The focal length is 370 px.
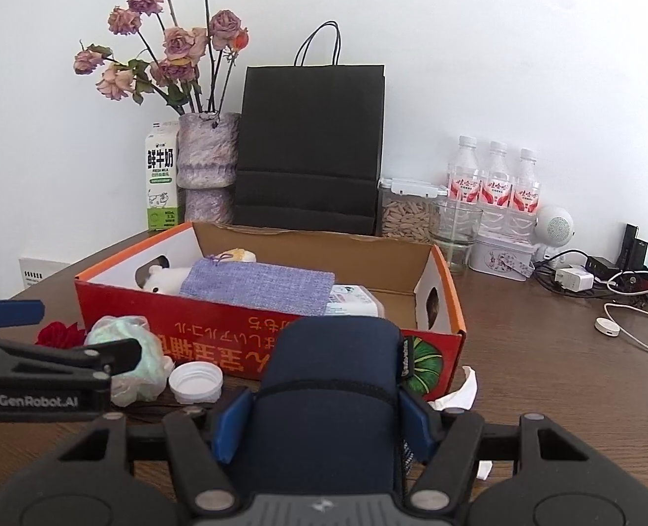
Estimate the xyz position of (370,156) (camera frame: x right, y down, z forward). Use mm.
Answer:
(76, -180, 592)

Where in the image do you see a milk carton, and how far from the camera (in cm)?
[161,173], 70.3 cm

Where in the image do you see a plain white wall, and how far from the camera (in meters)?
[496, 50], 0.582 meters

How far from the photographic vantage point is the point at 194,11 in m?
0.673

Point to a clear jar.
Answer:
[407, 207]

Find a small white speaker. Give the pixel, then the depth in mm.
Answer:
(556, 227), 595 mm

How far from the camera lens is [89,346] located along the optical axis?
153 millimetres

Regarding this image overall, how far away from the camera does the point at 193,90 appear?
610 mm

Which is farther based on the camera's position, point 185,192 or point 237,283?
point 185,192

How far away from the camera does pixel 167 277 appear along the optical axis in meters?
0.358

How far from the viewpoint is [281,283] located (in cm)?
31.6

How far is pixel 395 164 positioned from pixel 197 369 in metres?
0.571

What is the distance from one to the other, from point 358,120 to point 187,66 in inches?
12.13

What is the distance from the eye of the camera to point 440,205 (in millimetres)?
591

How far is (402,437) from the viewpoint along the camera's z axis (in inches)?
4.32

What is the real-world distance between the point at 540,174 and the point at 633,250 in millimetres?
276

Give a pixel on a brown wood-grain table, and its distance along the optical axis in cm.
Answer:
(545, 384), 28.9 cm

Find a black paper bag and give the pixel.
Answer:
[311, 148]

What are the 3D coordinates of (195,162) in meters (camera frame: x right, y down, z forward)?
(-0.243, -0.195, 0.650)

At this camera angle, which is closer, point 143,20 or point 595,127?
point 595,127

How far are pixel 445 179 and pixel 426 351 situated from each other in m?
0.536

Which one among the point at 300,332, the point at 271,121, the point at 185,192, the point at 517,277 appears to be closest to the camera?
the point at 300,332

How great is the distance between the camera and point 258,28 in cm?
66.5
